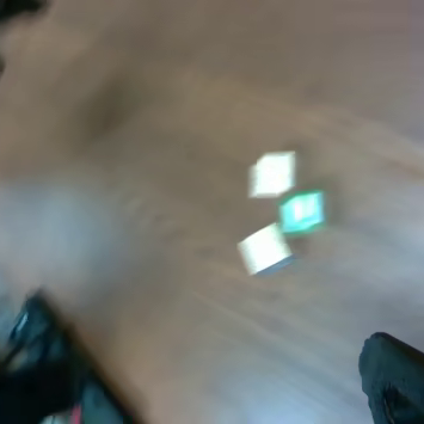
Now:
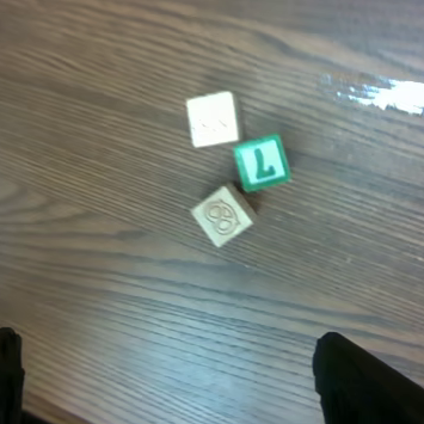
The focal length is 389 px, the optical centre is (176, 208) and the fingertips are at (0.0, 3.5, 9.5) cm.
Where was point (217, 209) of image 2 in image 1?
[261, 241]
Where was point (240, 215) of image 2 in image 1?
[276, 249]
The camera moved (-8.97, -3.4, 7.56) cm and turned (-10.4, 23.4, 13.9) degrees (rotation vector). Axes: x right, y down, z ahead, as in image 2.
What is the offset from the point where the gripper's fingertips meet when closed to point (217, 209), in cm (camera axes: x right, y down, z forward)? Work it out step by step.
Same point in image 1: (261, 241)
Lens distortion: small
With the camera's turn undone = (261, 241) rotated by (10.4, -23.4, -13.9) degrees = (98, 168)
Parallax in x = 98 - 217 = -119 px
Pixels from centre = 98 - 176 = -78 px
Depth = (focal length * move right - pixels from centre * move ahead) / parallax = (389 * (-8.97) - (-78) * 7.56) / (-119) = (-3489.33 - (-589.68)) / (-119) = -2899.65 / (-119) = 24.4 cm
Right of the camera = (x - centre x) * depth / focal length = (217 - 176) * 24.4 / 389 = 2.6 cm
Down from the camera = (y - centre y) * depth / focal length = (209 - 208) * 24.4 / 389 = 0.1 cm
Offset = (right, down, depth) - fingertips = (2.6, 0.1, 24.4) - (0.0, 3.5, 9.5) = (2.6, -3.4, 14.9) cm
Between the fingers? no
